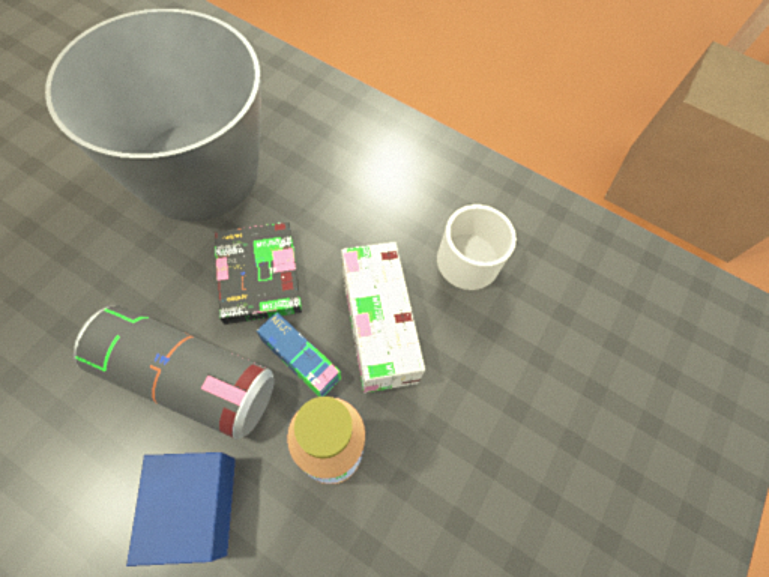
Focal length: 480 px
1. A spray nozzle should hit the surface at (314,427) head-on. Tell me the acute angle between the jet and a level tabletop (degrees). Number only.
90
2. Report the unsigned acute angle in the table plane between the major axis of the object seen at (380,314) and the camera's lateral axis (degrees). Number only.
79
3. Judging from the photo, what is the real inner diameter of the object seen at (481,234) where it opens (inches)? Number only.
2.1
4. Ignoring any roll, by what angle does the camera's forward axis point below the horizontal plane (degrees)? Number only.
65
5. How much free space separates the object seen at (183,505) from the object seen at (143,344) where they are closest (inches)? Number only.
0.4
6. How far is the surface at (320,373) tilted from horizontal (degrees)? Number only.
0
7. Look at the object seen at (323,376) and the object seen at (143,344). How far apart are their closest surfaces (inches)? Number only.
0.5
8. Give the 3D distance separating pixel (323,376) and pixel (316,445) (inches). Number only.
4.6
